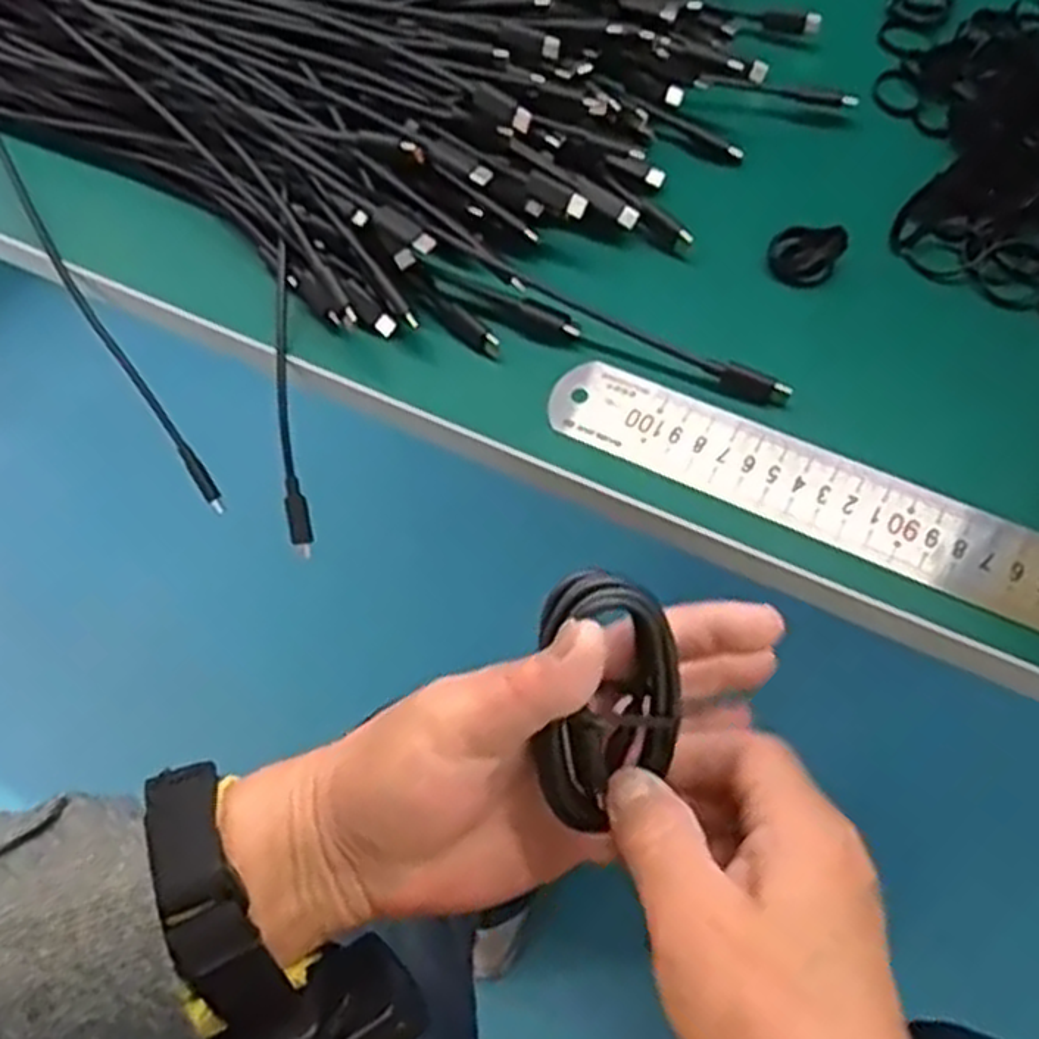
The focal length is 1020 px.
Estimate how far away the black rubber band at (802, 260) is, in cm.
42.6
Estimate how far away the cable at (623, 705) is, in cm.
28.5
